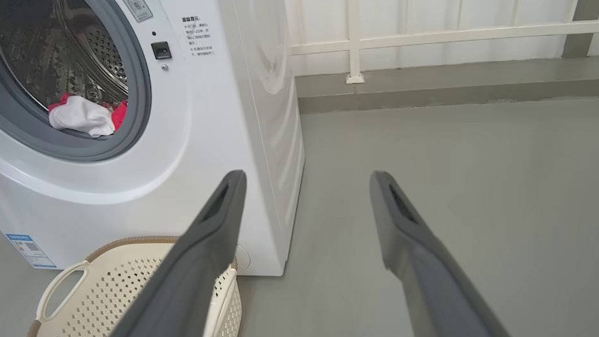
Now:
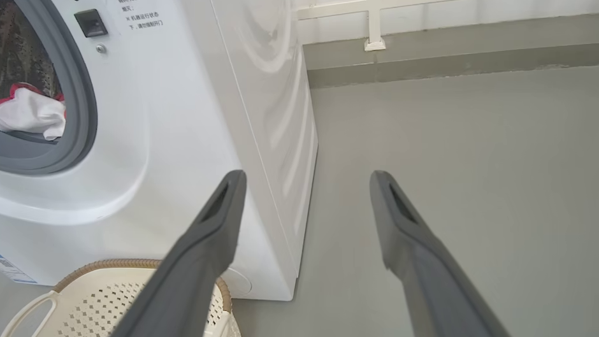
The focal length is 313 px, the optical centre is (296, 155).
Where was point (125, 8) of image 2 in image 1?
[191, 43]
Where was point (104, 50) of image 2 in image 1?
[167, 68]
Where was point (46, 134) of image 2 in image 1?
[91, 133]
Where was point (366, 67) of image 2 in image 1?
[347, 97]
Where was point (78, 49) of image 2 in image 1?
[147, 67]
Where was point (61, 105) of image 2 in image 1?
[107, 110]
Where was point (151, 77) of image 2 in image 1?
[199, 87]
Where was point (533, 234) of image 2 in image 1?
[476, 227]
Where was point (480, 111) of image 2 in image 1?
[441, 135]
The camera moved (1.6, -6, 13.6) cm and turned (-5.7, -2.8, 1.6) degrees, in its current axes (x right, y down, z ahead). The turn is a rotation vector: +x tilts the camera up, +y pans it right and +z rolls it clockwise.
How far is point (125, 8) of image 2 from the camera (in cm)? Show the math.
Same point in image 1: (191, 43)
Lens distortion: small
Corrected for the turn = (191, 43) rotated by (5.7, 2.8, -1.6) degrees = (200, 11)
Parallax in x = 200 - 125 = 75 px
Pixels from centre = 200 - 296 = -96 px
Depth = (focal length * move right - pixels from centre * move ahead) / parallax = (313 * 1.6 - (-96) * 13.6) / 75 = (500.8 - (-1305.6)) / 75 = 1806.4 / 75 = 24.1 cm
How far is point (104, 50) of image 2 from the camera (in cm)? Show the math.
Same point in image 1: (167, 68)
Lens distortion: small
Corrected for the turn = (167, 68) rotated by (5.7, 2.8, -1.6) degrees = (178, 39)
Parallax in x = 178 - 104 = 74 px
Pixels from centre = 178 - 296 = -118 px
Depth = (focal length * move right - pixels from centre * move ahead) / parallax = (313 * 1.6 - (-118) * 13.6) / 74 = (500.8 - (-1604.8)) / 74 = 2105.6 / 74 = 28.5 cm
